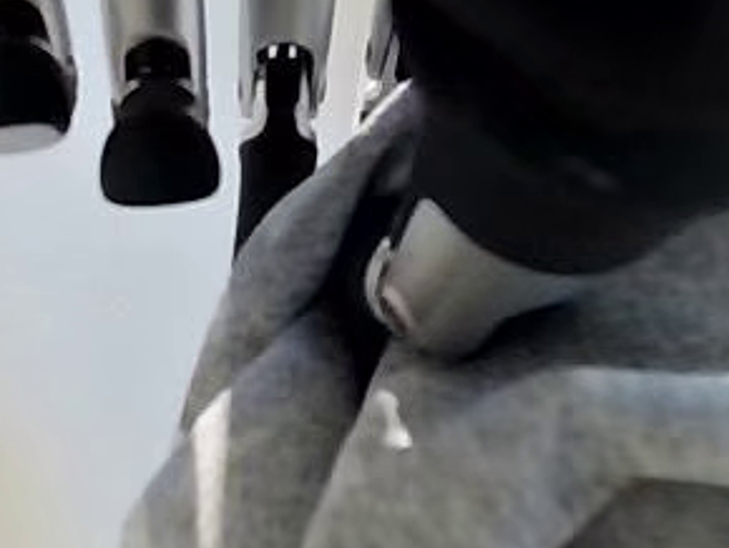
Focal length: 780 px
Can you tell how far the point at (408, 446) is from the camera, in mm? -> 84 mm.
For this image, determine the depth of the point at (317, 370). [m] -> 0.095 m.
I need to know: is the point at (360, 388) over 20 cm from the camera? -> No.
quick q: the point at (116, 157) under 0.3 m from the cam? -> Yes.
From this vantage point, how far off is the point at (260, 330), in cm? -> 9.9 cm.
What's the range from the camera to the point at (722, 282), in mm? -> 96 mm.
